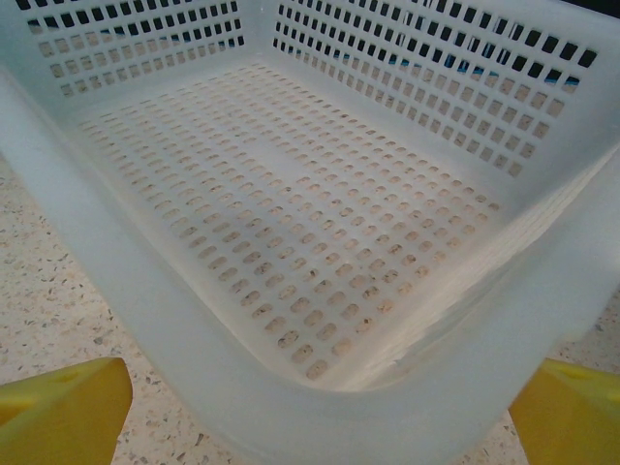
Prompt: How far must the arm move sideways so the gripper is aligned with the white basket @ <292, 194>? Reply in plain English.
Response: The arm's lateral step to align the jaws with the white basket @ <292, 194> is 0.014m left.

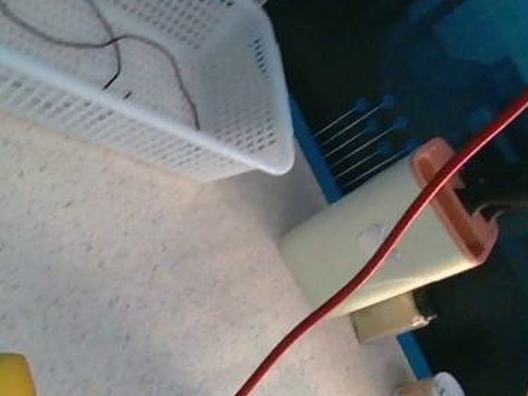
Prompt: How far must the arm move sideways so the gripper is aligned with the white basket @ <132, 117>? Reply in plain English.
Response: The arm's lateral step to align the jaws with the white basket @ <132, 117> is 0.127m left.

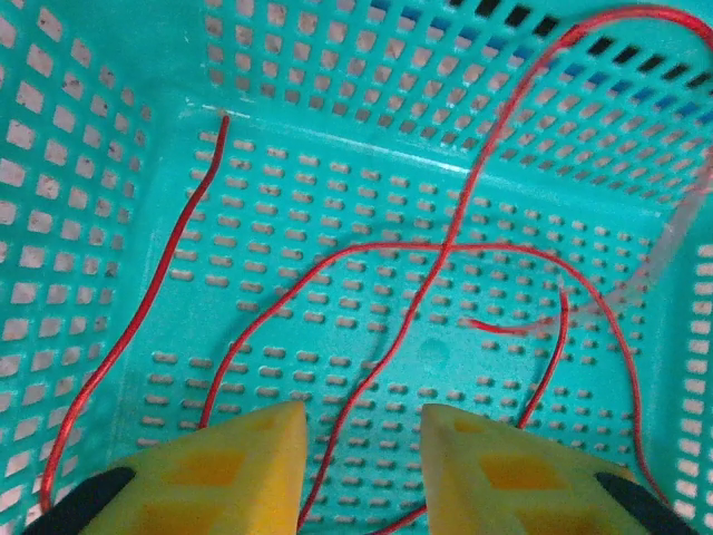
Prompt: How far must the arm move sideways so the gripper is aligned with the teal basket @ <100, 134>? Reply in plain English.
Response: The arm's lateral step to align the jaws with the teal basket @ <100, 134> is 0.089m left.

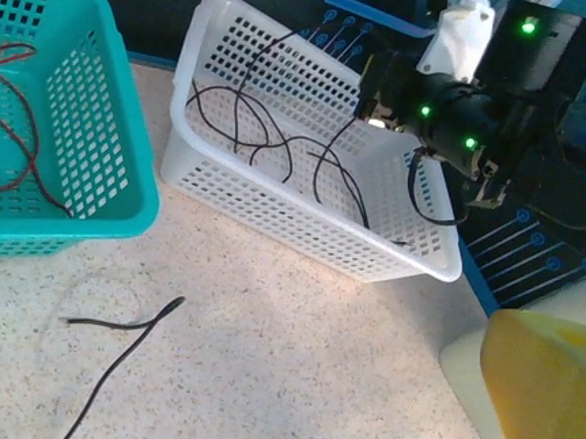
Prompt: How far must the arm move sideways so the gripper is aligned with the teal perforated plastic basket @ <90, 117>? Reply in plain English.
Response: The arm's lateral step to align the jaws with the teal perforated plastic basket @ <90, 117> is 0.115m left.

